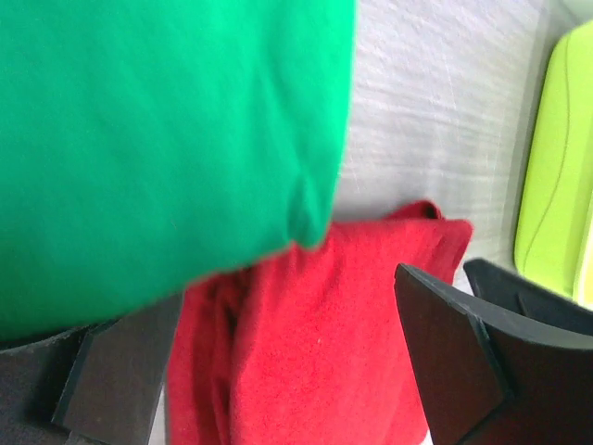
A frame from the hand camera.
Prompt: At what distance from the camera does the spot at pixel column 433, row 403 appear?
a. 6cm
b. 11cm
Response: b

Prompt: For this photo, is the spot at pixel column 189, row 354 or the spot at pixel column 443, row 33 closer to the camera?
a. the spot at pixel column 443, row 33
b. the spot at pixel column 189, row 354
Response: b

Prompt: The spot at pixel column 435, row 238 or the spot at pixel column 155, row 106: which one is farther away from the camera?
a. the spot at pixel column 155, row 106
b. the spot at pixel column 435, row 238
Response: b

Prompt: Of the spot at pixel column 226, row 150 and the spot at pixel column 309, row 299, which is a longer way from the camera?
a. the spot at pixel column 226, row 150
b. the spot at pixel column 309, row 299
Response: b

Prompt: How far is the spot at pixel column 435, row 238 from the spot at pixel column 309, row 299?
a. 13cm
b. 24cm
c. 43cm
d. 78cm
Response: a

